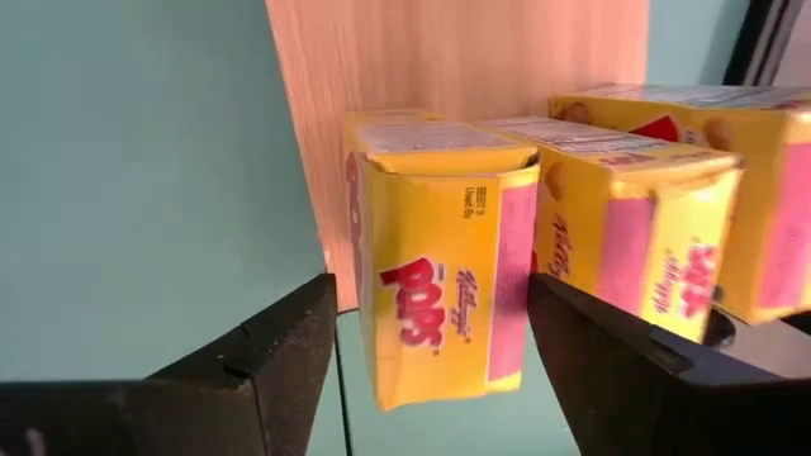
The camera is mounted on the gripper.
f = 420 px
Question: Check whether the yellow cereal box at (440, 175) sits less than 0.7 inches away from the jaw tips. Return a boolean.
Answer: false

